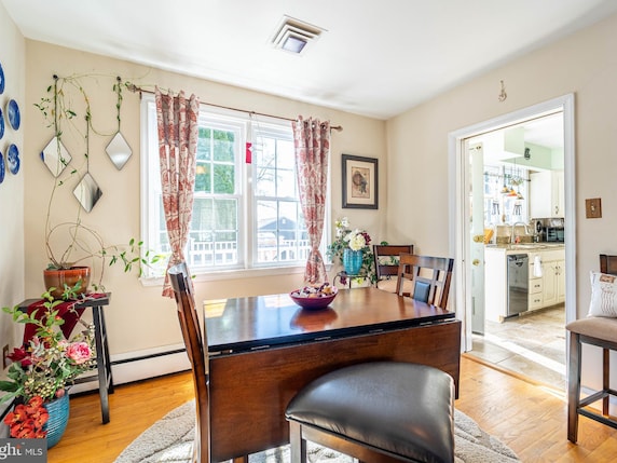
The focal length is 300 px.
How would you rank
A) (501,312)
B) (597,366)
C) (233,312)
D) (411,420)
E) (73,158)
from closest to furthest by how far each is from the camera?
(411,420) < (233,312) < (597,366) < (73,158) < (501,312)

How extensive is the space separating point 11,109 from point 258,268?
2.00 meters

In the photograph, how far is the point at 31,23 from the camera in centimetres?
201

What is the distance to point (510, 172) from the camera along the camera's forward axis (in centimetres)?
491

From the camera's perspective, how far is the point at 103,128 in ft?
7.73

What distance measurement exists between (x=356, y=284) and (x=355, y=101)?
6.32ft

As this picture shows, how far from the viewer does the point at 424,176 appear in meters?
3.19

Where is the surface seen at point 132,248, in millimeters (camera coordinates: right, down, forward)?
(-1391, 138, 2431)

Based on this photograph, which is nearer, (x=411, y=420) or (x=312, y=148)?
(x=411, y=420)

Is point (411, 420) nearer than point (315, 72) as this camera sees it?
Yes

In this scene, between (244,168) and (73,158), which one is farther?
(244,168)

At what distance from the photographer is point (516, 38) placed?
2.06m

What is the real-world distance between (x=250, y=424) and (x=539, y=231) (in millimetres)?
5839

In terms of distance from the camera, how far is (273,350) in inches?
44.8

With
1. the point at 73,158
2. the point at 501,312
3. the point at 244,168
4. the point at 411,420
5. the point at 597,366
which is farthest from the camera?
the point at 501,312

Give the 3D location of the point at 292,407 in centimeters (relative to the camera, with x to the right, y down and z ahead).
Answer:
(-5, 63, 108)

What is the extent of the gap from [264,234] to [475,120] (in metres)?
2.21

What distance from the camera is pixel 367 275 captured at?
3.15 metres

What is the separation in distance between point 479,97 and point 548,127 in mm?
2203

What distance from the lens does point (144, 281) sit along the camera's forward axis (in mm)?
2454

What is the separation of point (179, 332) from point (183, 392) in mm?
509

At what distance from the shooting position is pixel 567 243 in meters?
2.04

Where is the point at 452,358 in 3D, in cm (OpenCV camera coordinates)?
(72, 63, 148)
